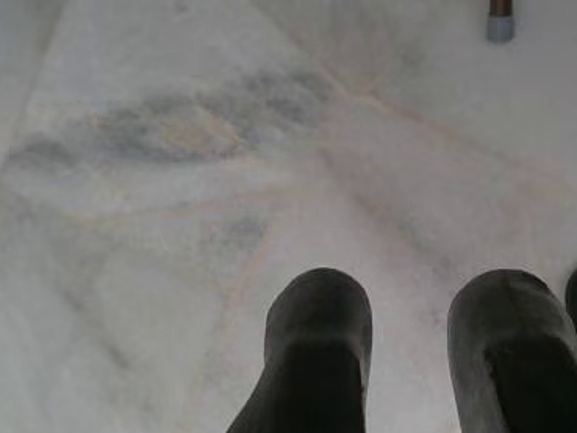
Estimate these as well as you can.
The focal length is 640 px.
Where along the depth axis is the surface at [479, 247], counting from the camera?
approx. 58.4 cm

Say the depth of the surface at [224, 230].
approx. 65.4 cm

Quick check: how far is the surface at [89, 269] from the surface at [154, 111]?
approx. 17.9 cm

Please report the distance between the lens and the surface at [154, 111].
approx. 67.7 cm

